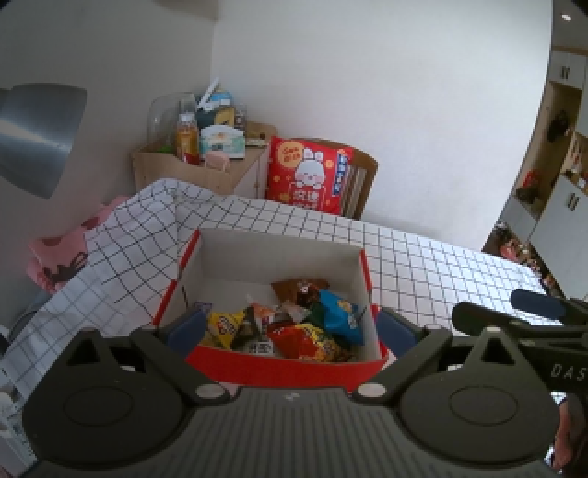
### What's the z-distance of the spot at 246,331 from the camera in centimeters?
36.3

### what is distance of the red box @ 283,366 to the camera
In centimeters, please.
28.2

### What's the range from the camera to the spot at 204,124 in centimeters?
86.1

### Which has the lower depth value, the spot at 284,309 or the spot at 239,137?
spot at 284,309

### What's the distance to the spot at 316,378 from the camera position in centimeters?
30.3

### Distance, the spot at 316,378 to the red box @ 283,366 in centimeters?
5.2

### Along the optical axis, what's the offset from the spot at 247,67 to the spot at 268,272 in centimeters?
-55.1

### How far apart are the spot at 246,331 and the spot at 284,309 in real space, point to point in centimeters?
6.3

